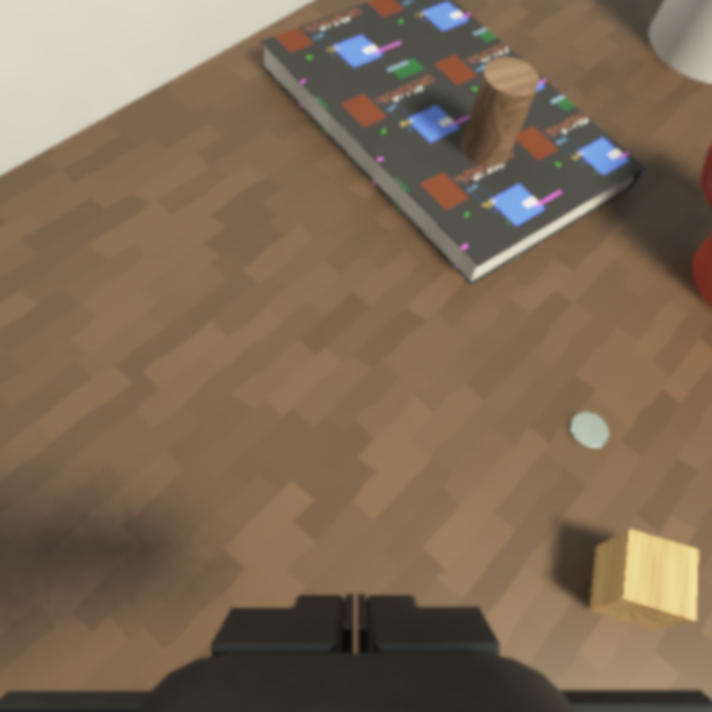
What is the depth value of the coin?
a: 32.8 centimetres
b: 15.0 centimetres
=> a
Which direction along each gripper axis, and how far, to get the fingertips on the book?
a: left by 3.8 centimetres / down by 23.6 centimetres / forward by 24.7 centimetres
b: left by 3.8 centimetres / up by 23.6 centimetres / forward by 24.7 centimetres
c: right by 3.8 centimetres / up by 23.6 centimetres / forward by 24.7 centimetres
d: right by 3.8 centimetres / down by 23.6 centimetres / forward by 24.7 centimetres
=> c
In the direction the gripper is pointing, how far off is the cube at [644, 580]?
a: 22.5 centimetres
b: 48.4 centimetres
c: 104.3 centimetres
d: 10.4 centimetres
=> d
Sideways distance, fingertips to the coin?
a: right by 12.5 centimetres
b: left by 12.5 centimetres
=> a
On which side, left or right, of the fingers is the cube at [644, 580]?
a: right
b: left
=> a
